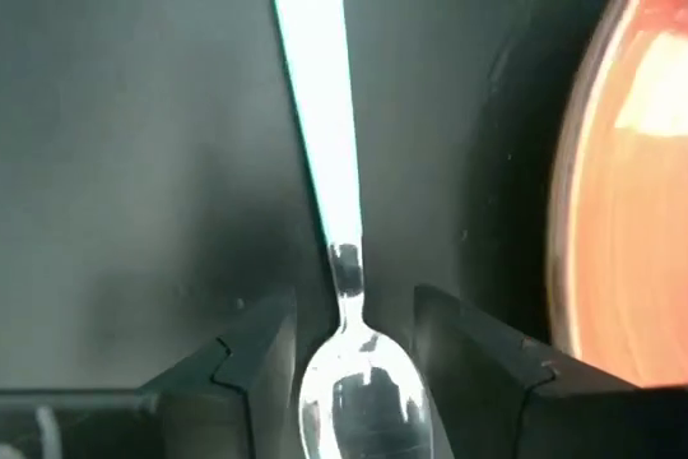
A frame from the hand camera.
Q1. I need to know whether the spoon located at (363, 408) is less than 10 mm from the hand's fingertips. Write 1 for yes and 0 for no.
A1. 0

